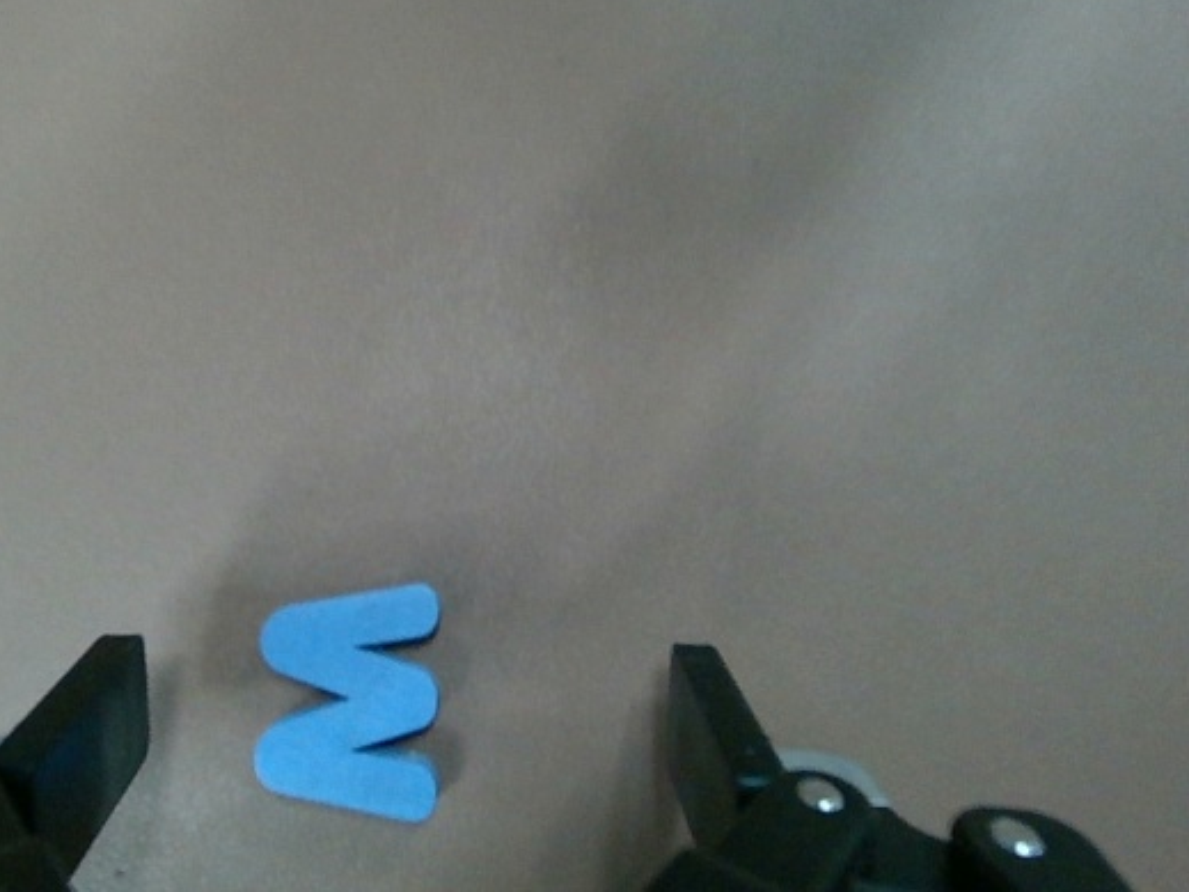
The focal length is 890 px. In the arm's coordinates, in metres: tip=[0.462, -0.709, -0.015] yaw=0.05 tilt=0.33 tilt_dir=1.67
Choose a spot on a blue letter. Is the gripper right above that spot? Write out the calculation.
Blue letter: pixel (312, 755)
Spot straight below the gripper: (409, 687)
Offset right in the picture ~ -0.015 m
Offset up in the picture ~ -0.009 m
Picture right, in the arm's axes = (cos(yaw), sin(yaw)) = (cos(0.05), sin(0.05)) = (0.999, 0.050)
Picture up, in the arm's axes = (-sin(yaw), cos(yaw)) = (-0.050, 0.999)
Move = offset right * picture right + offset up * picture up = -0.015 * (0.999, 0.050) + (-0.009) * (-0.050, 0.999) = (-0.015, -0.010) m
Goal = tip + move = (0.462, -0.709) + (-0.015, -0.010) = (0.447, -0.719) m
Length of the move = sqrt((-0.015)**2 + (-0.010)**2) = 0.018 m
Lined up (within 0.02 m)? 0.018 < 0.02, so yes
